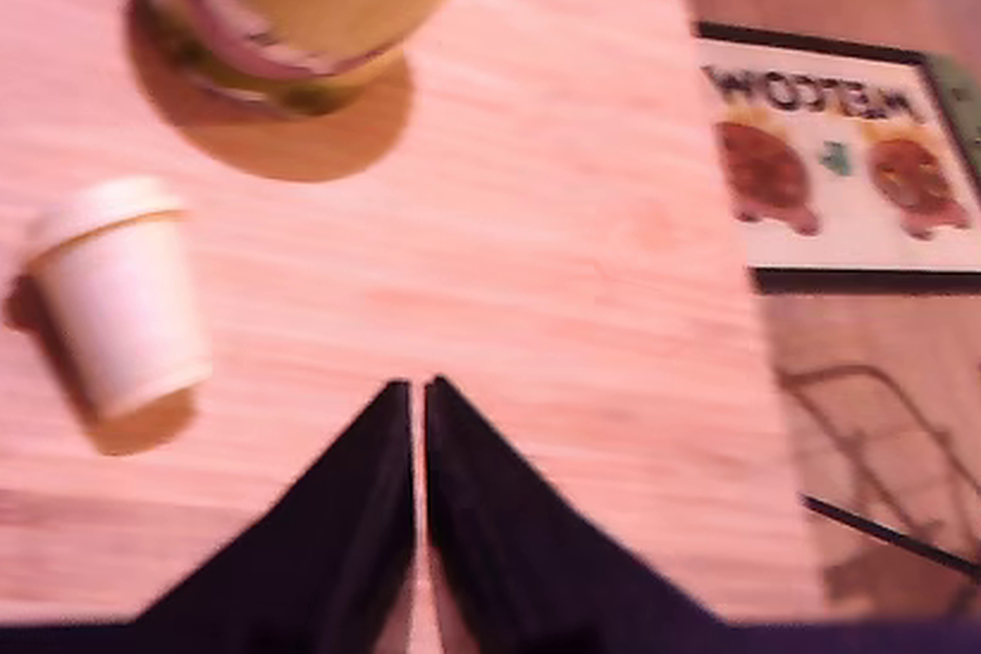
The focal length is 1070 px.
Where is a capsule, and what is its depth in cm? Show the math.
Pixel: (120, 294)
Opposite edges: (52, 328), (191, 277)
Size in pixels = √((191 - 52)² + (328 - 277)²) = 148 px
True size ≈ 3.0 cm
Distance = focal length × true size / size in pixels = 1070 × 3.0 / 148 = 21.7 cm
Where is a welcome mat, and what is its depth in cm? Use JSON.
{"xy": [843, 153], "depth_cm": 163.1}
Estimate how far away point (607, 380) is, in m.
0.29
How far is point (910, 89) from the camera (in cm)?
179.5
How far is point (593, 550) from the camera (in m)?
0.09
